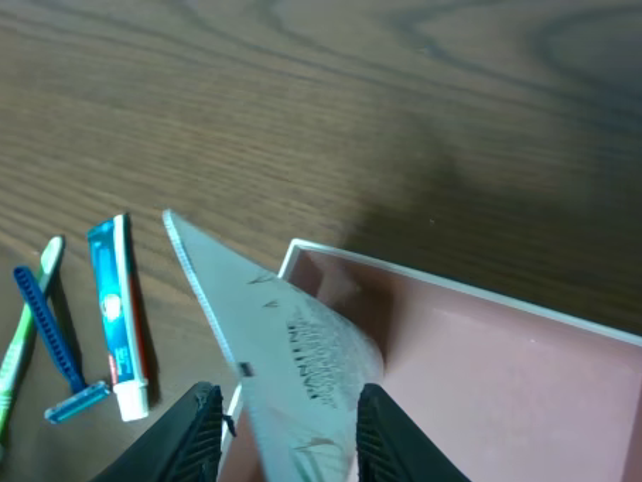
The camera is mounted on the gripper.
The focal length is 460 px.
I need to know which of the frosted cap at (129,390) and the Pantene tube at (108,235) is closer to the gripper fingertips.

the frosted cap

